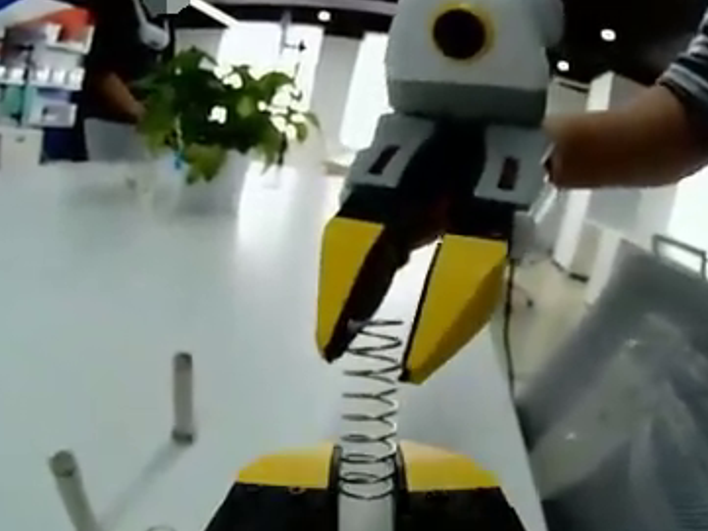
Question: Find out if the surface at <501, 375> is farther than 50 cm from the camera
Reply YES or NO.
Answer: NO

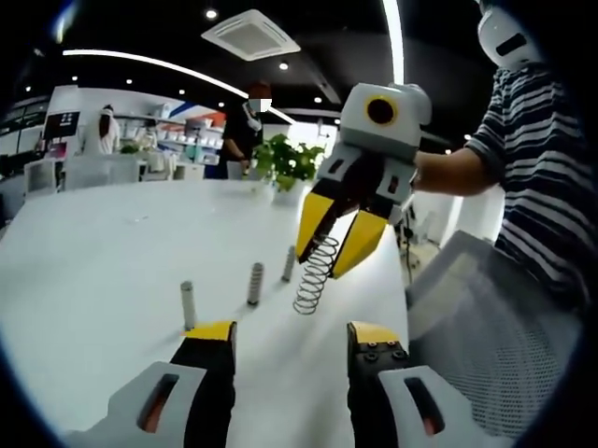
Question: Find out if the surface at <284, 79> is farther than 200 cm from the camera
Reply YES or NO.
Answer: YES

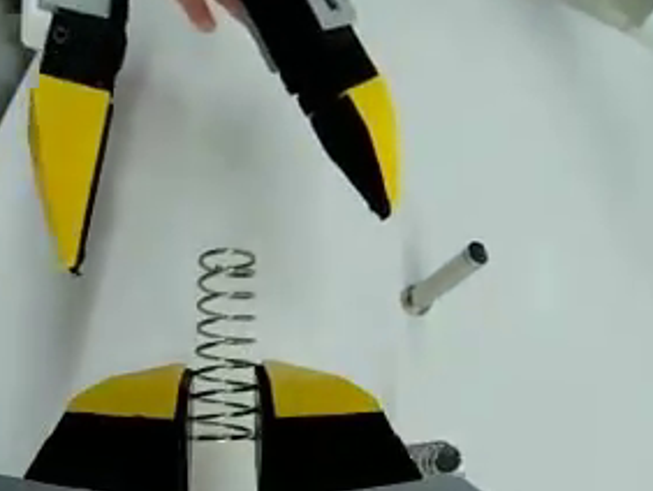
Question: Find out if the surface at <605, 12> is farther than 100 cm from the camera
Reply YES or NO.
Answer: YES

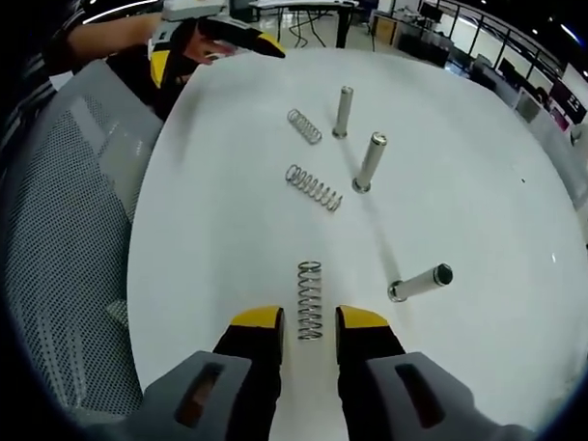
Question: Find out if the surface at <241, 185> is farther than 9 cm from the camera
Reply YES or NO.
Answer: YES

